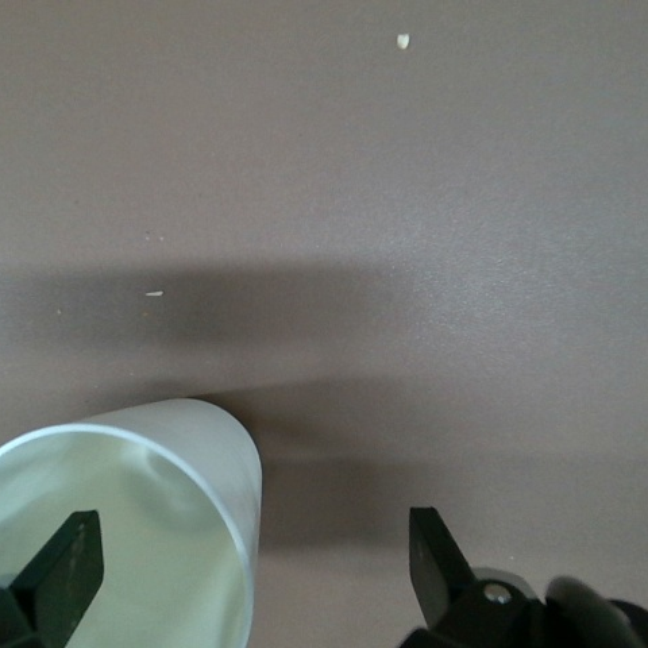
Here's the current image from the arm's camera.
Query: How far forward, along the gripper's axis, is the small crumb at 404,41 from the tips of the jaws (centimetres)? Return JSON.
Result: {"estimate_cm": 3.7}
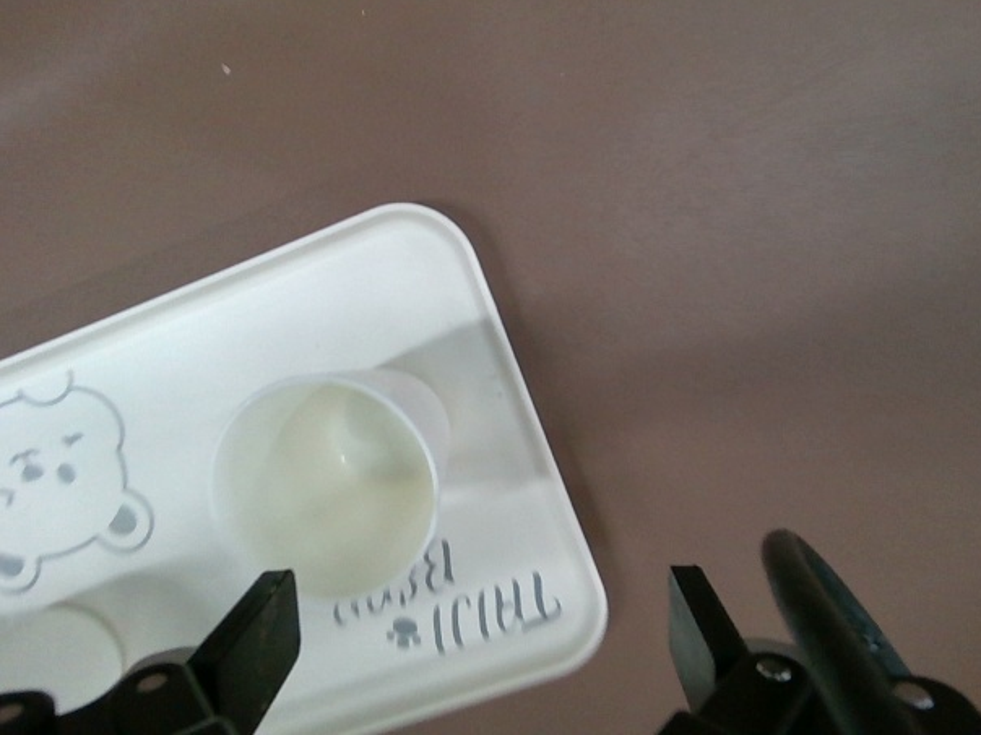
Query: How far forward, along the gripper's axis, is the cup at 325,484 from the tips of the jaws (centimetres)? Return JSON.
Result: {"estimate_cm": 12.4}
